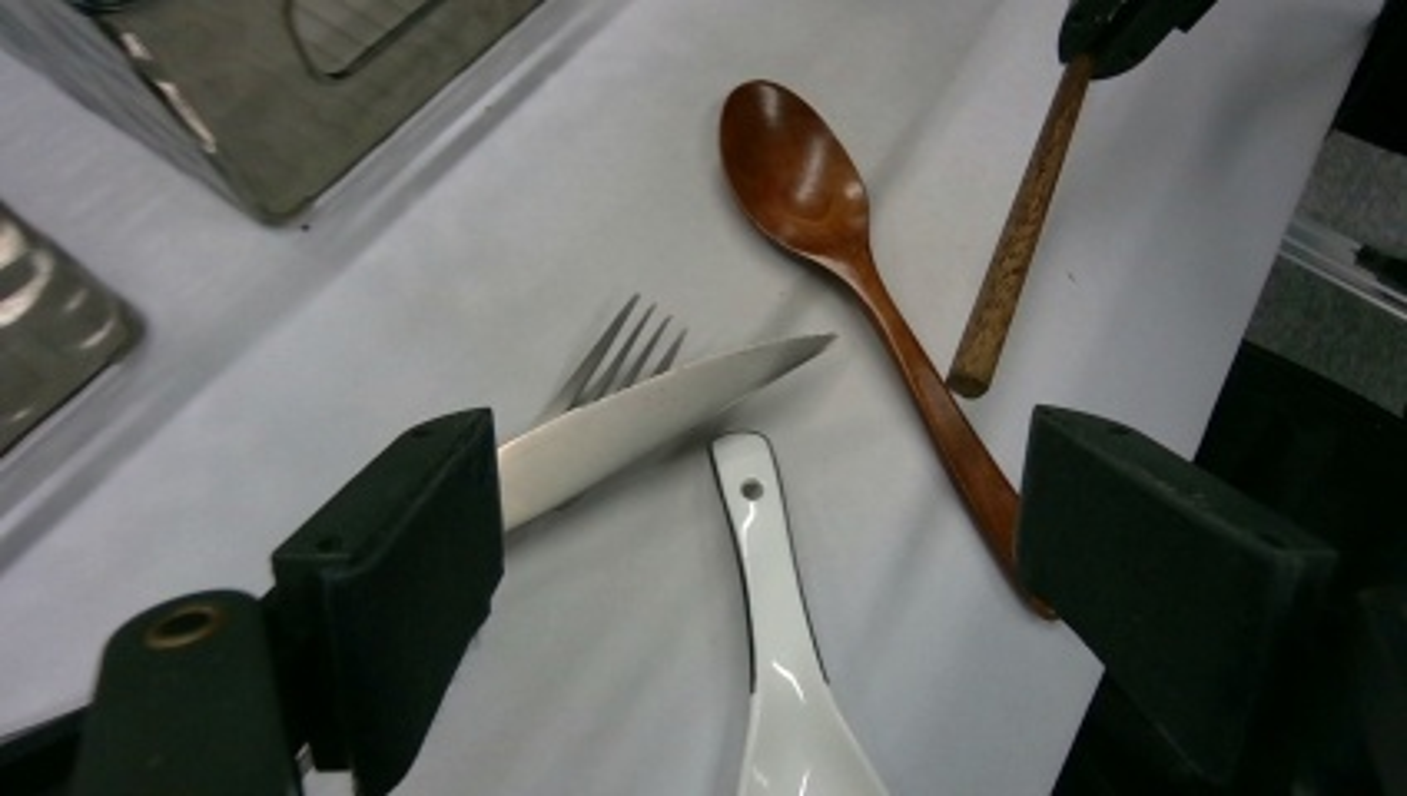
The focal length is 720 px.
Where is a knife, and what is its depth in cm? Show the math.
Pixel: (665, 409)
Edges: (643, 382), (672, 437)
Size in pixels = √((672 − 643)² + (437 − 382)²) = 62 px
Actual size ≈ 1.6 cm
Depth = focal length × actual size / size in pixels = 720 × 1.6 / 62 = 18.6 cm
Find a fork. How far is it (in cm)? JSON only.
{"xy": [622, 349], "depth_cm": 20.7}
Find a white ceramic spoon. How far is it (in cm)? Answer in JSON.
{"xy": [771, 631], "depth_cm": 17.4}
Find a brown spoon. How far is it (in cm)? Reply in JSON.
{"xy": [798, 184], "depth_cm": 22.3}
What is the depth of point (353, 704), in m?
0.07
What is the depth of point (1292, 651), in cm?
6.2
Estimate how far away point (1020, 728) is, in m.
0.18
